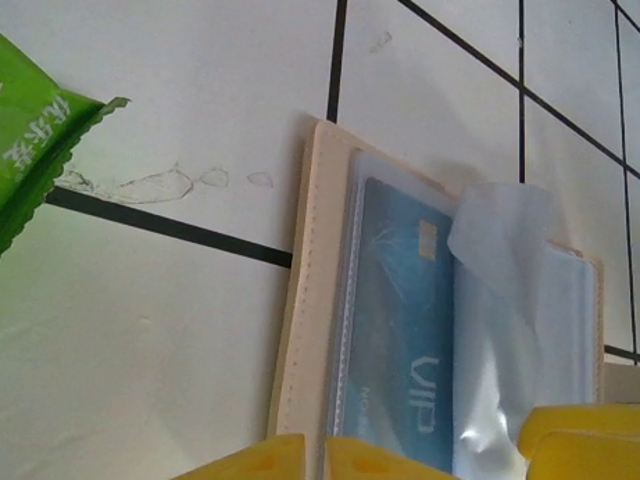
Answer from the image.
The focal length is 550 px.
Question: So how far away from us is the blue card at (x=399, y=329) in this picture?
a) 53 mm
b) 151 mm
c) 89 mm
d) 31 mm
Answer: b

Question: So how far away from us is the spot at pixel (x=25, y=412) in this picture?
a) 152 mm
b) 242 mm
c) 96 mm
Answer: c

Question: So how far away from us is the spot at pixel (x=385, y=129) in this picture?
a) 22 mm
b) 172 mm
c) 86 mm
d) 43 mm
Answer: b

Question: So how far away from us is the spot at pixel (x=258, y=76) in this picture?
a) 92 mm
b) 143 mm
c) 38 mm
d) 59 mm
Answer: b

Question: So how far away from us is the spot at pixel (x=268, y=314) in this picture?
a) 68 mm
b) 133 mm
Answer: b

